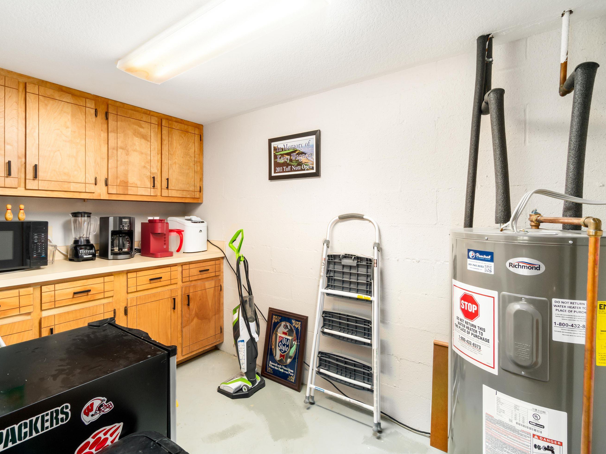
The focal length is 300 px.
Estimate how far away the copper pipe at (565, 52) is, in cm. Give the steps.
Edges: (565, 10), (565, 95)
Real size ~ 37.3 cm
Size in the image = 95 - 10 = 85 px
Depth = focal length * real size / size in the image = 300 * 37.3 / 85 = 131.6 cm
